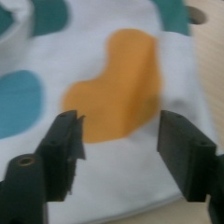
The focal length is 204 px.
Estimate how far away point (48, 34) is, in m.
0.22
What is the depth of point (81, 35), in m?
0.22
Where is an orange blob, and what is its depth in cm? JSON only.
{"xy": [117, 93], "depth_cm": 19.5}
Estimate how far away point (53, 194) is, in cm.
7.3
